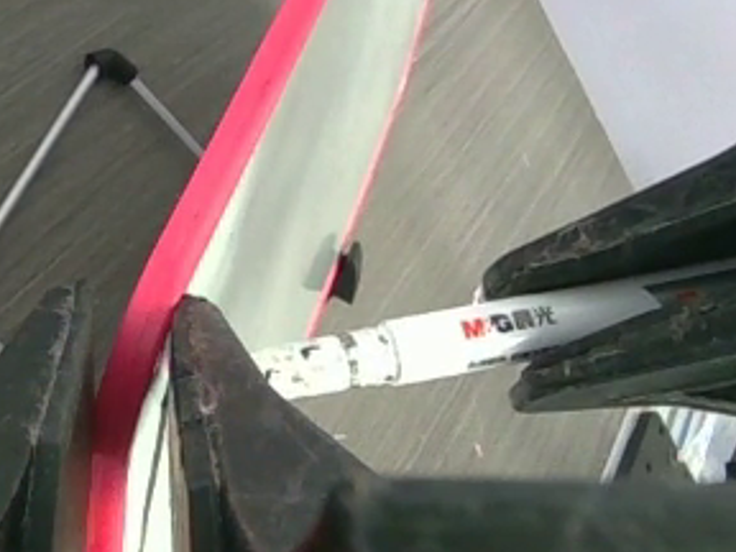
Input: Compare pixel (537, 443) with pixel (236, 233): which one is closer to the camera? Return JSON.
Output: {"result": "pixel (236, 233)"}
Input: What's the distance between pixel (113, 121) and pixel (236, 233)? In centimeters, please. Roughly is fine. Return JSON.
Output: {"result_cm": 32}
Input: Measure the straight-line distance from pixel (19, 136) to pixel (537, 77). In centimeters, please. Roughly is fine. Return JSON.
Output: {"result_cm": 50}
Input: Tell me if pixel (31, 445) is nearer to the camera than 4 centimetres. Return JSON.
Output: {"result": false}
